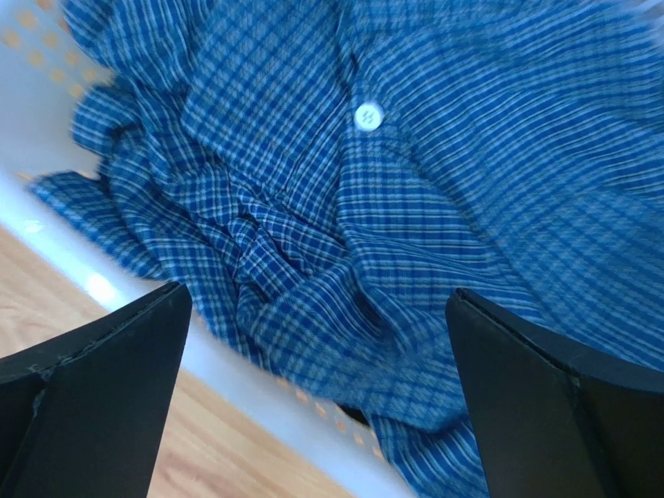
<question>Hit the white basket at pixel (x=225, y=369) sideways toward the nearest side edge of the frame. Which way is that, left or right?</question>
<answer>left</answer>
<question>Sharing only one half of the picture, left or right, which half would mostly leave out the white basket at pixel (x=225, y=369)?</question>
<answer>right</answer>
